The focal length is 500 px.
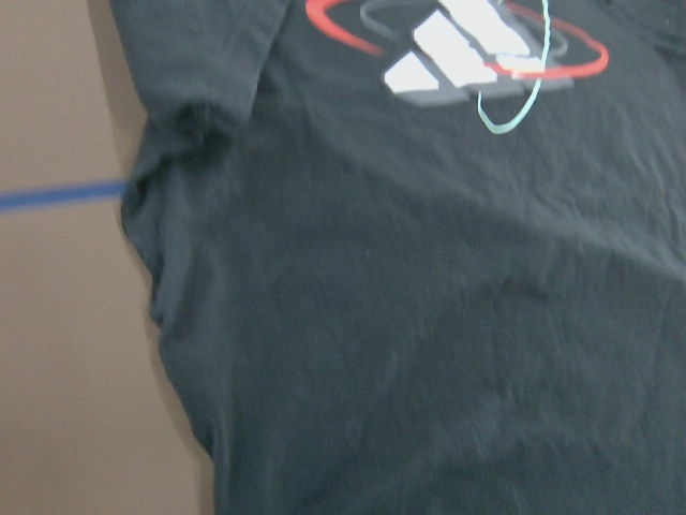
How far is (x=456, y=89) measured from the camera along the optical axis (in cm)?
35.0

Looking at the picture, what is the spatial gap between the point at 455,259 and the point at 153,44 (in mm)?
218

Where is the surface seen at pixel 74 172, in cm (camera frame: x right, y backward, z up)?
(-14.2, -26.2, 4.6)

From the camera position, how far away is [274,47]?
0.317 meters

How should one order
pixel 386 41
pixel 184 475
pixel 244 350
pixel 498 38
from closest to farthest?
pixel 184 475
pixel 244 350
pixel 386 41
pixel 498 38

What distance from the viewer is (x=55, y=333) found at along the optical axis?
23.7 centimetres

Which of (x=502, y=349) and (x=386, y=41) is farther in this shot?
(x=386, y=41)

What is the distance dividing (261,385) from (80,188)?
139mm

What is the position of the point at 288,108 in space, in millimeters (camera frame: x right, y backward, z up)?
(-33, -301, 91)

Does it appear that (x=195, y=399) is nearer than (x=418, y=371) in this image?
Yes

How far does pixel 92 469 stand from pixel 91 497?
0.038 ft

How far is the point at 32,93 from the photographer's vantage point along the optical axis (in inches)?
10.56

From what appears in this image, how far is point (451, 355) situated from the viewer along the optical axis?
0.288 metres

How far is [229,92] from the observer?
0.289 meters

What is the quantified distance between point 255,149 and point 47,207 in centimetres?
11.3

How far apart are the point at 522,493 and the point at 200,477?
0.570 feet

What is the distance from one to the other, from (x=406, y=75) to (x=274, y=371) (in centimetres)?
21.7

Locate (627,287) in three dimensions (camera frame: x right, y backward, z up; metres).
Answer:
(0.193, -0.339, -0.018)

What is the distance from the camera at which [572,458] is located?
0.957ft

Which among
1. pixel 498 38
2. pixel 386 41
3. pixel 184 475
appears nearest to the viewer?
pixel 184 475

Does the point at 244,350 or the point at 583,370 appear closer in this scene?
the point at 244,350

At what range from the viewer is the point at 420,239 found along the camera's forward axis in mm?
303

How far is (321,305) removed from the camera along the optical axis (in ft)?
0.888
